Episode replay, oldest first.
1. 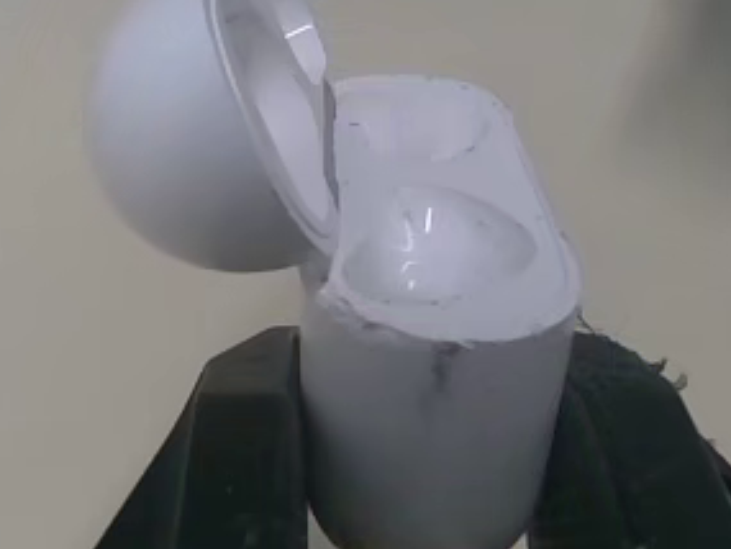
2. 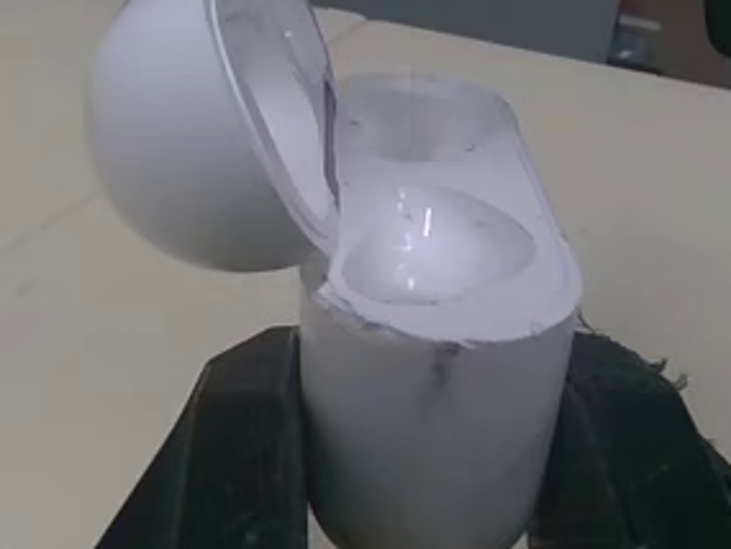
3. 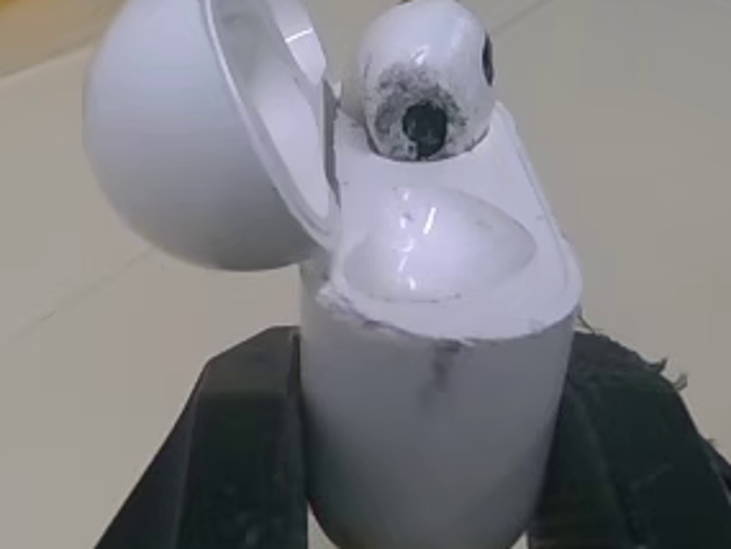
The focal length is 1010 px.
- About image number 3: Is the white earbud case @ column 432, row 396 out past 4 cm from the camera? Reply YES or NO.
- YES.
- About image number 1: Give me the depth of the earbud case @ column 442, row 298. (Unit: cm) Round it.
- About 7 cm.
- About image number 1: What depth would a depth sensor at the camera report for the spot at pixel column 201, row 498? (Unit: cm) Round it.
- About 7 cm.
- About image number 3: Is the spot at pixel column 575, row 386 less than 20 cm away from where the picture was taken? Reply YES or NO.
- YES.
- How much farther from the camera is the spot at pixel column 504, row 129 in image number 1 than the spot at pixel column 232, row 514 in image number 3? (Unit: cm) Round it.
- 3 cm.
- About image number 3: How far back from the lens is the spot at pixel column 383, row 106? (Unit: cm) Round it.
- About 8 cm.
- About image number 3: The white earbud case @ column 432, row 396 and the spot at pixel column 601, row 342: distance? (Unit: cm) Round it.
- About 2 cm.
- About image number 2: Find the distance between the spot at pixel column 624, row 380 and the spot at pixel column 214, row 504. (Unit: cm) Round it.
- About 3 cm.
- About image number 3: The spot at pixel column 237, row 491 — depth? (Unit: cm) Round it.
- About 7 cm.
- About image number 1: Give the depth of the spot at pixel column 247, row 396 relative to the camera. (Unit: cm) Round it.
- About 7 cm.
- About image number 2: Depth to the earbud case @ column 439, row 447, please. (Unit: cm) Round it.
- About 7 cm.
